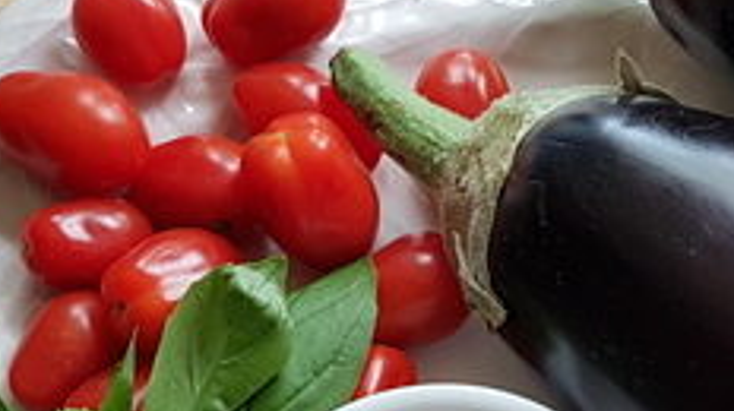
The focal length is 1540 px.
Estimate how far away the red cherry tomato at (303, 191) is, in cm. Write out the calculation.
Endpoints: (312, 113), (312, 270)
Actual span ≈ 3.2 cm
Apparent span = 270 - 113 = 157 px
Depth = focal length * actual span / apparent span = 1540 * 3.2 / 157 = 31.4 cm
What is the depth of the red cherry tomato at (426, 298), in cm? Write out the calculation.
Endpoints: (419, 233), (418, 348)
Actual span ≈ 2.3 cm
Apparent span = sqrt((419 - 418)^2 + (348 - 233)^2) = 115 px
Depth = focal length * actual span / apparent span = 1540 * 2.3 / 115 = 30.8 cm
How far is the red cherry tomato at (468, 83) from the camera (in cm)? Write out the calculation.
Endpoints: (415, 84), (510, 85)
Actual span ≈ 2.0 cm
Apparent span = sqrt((510 - 415)^2 + (85 - 84)^2) = 95 px
Depth = focal length * actual span / apparent span = 1540 * 2.0 / 95 = 32.4 cm
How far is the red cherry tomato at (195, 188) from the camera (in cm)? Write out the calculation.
Endpoints: (129, 192), (243, 191)
Actual span ≈ 2.4 cm
Apparent span = sqrt((243 - 129)^2 + (192 - 191)^2) = 114 px
Depth = focal length * actual span / apparent span = 1540 * 2.4 / 114 = 32.4 cm
